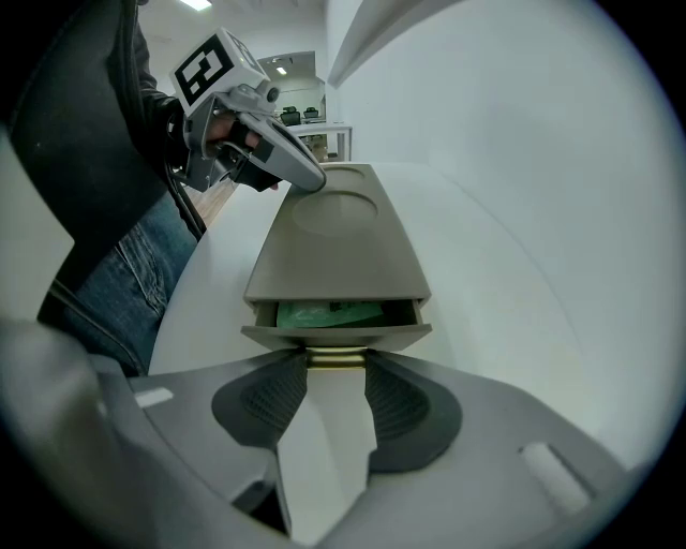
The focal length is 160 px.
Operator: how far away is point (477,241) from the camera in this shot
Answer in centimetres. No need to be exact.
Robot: The camera is 22 centimetres from point (477,241).
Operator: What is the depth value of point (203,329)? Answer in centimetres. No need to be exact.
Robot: 14 centimetres or so.
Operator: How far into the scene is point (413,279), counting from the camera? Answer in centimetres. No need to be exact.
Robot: That's 10 centimetres.
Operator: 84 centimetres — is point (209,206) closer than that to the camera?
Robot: No.
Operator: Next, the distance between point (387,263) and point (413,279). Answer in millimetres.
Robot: 20 millimetres or so.
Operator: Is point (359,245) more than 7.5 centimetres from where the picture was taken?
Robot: Yes.
